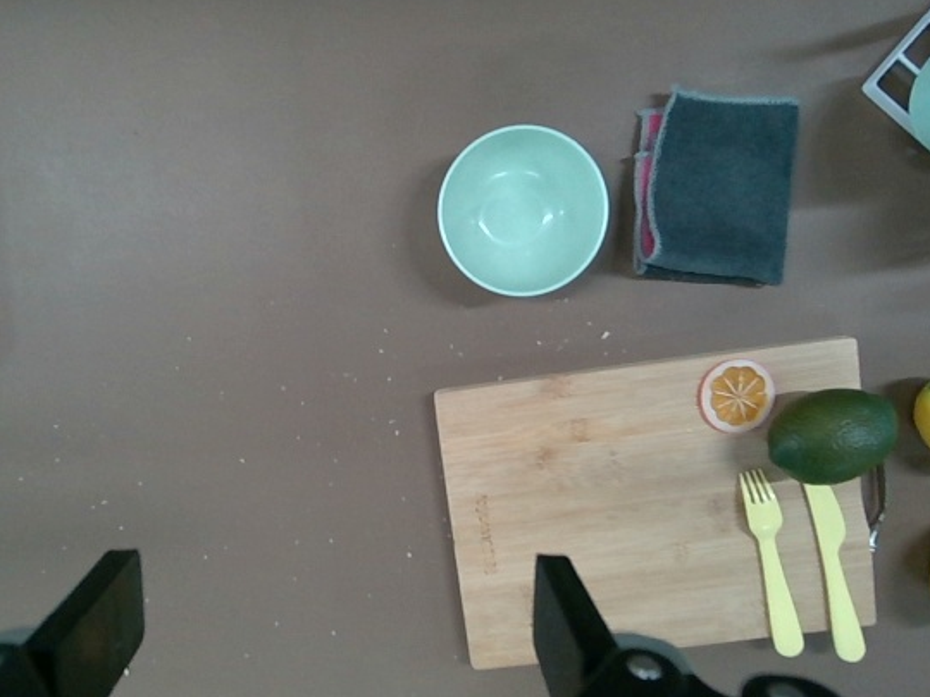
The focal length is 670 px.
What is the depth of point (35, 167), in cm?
54.0
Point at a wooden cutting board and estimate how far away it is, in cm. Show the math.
Position in the image: (593, 467)
Edges: (644, 363), (679, 645)
Size in pixels = sqrt((679 - 644)**2 + (645 - 363)**2) = 284 px
Actual size ~ 23.7 cm
Distance from the camera = focal length * actual size / size in pixels = 670 * 23.7 / 284 = 55.9 cm
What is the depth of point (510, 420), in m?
0.526
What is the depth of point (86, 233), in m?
0.544
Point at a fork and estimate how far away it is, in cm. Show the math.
Position in the image: (760, 505)
Edges: (755, 471), (792, 657)
Size in pixels = sqrt((792 - 755)**2 + (657 - 471)**2) = 190 px
Actual size ~ 15.7 cm
Distance from the camera = focal length * actual size / size in pixels = 670 * 15.7 / 190 = 55.4 cm
